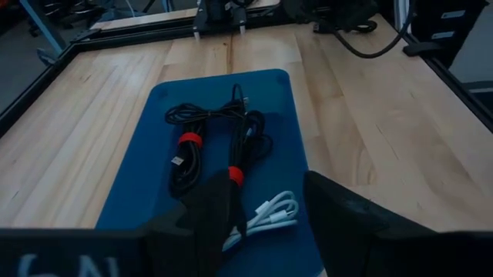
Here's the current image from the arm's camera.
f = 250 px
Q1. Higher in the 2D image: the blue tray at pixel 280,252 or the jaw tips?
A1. In the 2D image, the jaw tips appear higher than the blue tray at pixel 280,252.

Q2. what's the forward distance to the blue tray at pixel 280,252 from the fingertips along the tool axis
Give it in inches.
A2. Approximately 4 in.

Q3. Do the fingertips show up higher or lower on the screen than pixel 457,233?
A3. The fingertips are higher in the picture.

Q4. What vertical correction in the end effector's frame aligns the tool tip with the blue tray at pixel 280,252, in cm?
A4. You'd move 13 cm down.

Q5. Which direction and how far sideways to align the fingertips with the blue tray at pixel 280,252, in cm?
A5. 2 cm right or so.

